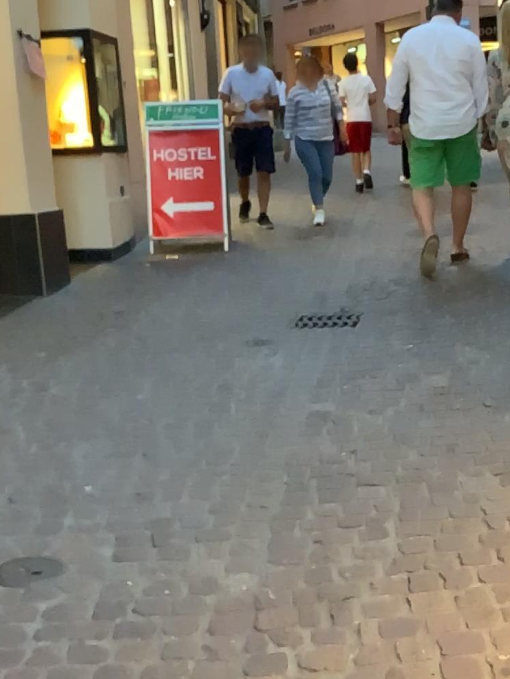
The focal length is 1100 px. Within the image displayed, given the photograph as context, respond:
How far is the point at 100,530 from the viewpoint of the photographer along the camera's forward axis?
3.37 m

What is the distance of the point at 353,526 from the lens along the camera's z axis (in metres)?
3.27

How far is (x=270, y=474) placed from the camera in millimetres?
3763

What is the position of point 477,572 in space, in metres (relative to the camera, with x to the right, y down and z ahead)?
(0.58, 0.61, 2.86)

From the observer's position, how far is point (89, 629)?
9.04 feet

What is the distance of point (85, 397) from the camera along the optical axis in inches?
189

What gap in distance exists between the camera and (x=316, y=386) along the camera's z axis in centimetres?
475

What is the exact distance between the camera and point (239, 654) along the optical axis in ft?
8.49

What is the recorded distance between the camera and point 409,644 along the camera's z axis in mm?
2541

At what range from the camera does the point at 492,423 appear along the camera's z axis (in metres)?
4.04
